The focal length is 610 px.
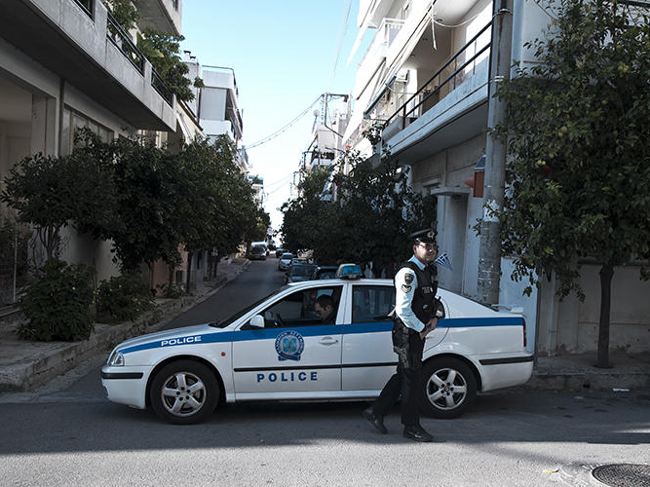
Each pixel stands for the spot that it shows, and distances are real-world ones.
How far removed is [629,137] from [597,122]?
437 millimetres

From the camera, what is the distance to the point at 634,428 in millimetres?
6290

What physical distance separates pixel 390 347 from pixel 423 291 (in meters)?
1.03

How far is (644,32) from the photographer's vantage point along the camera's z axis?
26.8 feet

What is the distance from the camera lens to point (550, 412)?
702cm

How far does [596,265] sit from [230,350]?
695 cm

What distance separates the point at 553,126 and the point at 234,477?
6.10 m

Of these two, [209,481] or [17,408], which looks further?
[17,408]

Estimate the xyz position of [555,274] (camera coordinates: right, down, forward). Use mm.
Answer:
(3658, 486, 9557)

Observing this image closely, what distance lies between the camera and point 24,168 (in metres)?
10.7

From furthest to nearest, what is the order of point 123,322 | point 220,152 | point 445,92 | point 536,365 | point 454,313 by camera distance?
point 220,152, point 445,92, point 123,322, point 536,365, point 454,313

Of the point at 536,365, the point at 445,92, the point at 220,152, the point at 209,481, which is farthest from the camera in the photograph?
the point at 220,152

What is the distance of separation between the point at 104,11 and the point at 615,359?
12.5 m

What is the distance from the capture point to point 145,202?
14480mm

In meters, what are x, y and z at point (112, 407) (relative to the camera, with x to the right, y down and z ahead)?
(-2.42, 1.87, 6.96)

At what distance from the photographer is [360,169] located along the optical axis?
15417 mm

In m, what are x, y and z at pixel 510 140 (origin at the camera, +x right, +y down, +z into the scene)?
(2.93, -1.63, 9.57)

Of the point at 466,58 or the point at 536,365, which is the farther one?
the point at 466,58

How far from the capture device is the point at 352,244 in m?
14.9

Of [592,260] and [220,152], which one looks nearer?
[592,260]

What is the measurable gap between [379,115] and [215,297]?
403 inches

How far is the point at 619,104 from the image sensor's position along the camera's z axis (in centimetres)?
825

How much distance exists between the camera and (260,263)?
70511mm
